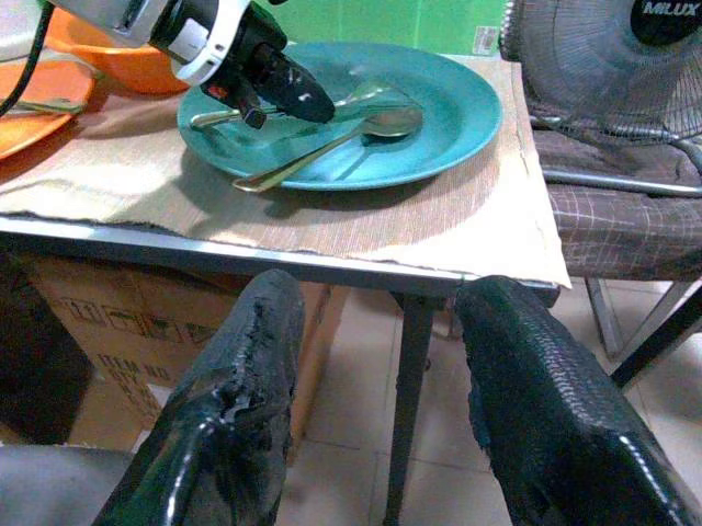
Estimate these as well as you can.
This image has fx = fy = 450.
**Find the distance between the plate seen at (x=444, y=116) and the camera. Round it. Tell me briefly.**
The camera is 14 inches from the plate seen at (x=444, y=116).

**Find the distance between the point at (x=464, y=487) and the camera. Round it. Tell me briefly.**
The camera is 32 inches from the point at (x=464, y=487).

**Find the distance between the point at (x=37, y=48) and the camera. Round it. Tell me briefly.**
The camera is 11 inches from the point at (x=37, y=48).

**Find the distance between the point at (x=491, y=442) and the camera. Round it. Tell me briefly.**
The camera is 3 inches from the point at (x=491, y=442).

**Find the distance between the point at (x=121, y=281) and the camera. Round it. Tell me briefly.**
The camera is 21 inches from the point at (x=121, y=281).

